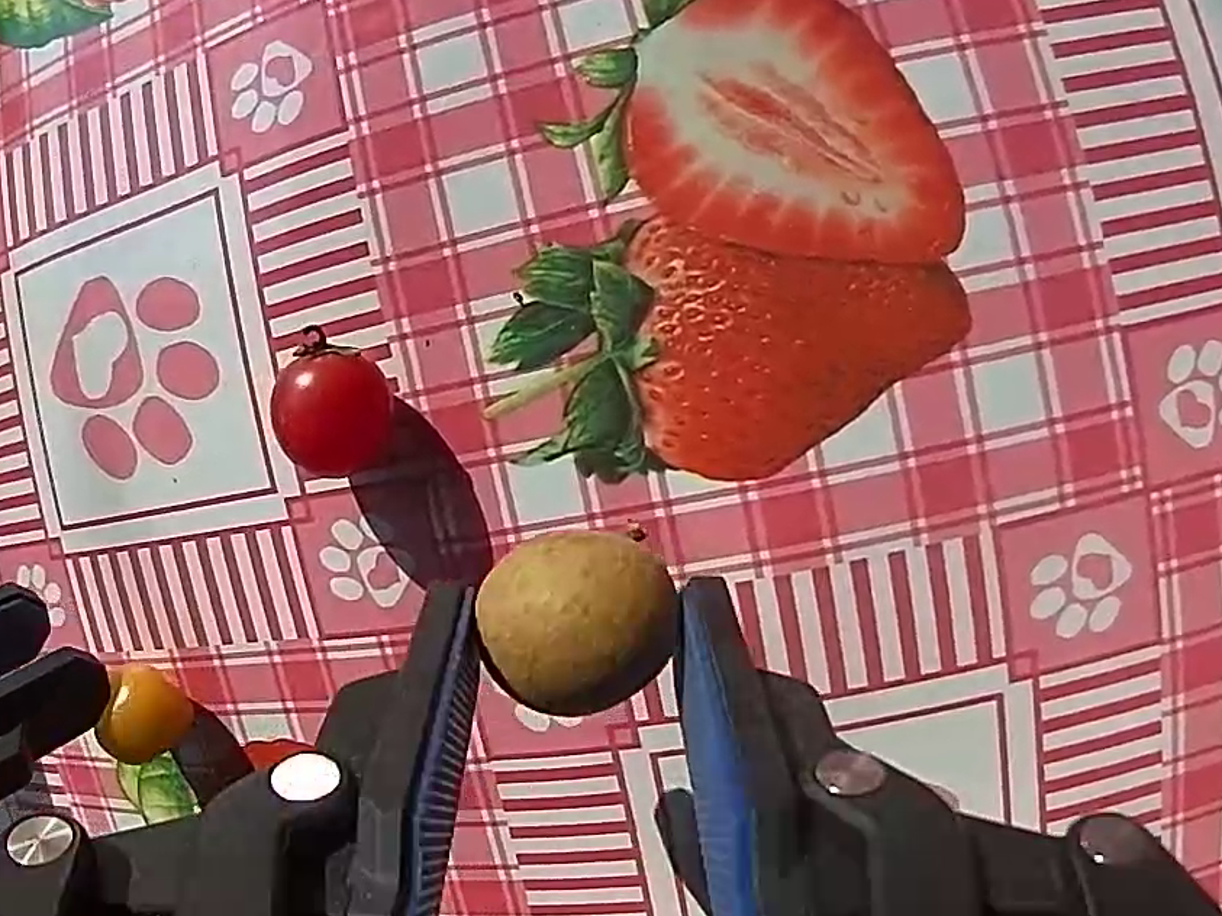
Question: Relative to the yellow-orange tomato located at x=145, y=719, is the red cherry tomato located at x=331, y=397 on the left or the right in the image?
A: left B: right
Answer: B

Question: To end up at the yellow-orange tomato located at x=145, y=719, does the tan round fruit located at x=573, y=613 have to move farther from the camera or closer to it?
A: farther B: closer
Answer: A

Question: In terms of width, is the tan round fruit located at x=573, y=613 larger than 1 centimetre?
A: No B: Yes
Answer: B

Question: Is the red cherry tomato located at x=331, y=397 narrower than a width of 4 centimetres?
A: Yes B: No
Answer: A

Question: The yellow-orange tomato located at x=145, y=719 stays where it is. Does the tan round fruit located at x=573, y=613 need to be moved left or right to reach it?
A: left B: right
Answer: A

